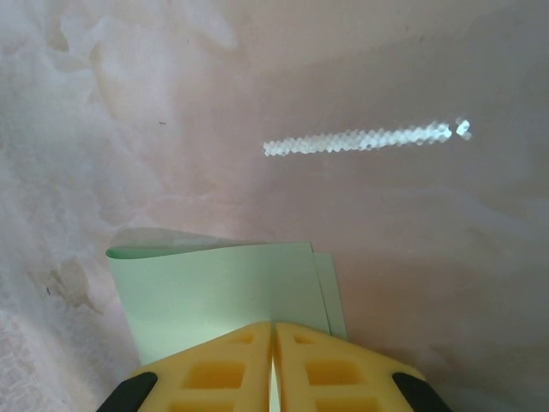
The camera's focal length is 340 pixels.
farther target (the spot at (379,121), the spot at (150,150)) = spot at (150,150)
the spot at (437,357) range from camera (mm) = 68
the spot at (147,109) distance from viewpoint (mm) = 95
Euclidean distance the spot at (147,109) to the spot at (150,150) (mm) = 12
